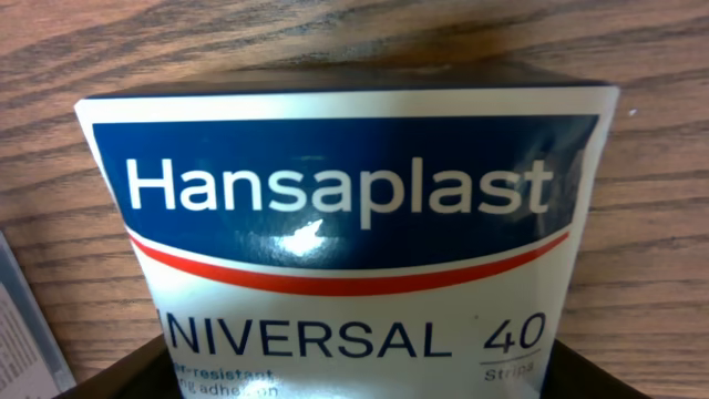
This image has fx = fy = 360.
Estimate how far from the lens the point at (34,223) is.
11.6 cm.
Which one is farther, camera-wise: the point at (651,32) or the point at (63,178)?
The point at (63,178).
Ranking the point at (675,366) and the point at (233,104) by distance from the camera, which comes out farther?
The point at (675,366).
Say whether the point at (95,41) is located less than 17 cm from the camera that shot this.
Yes.
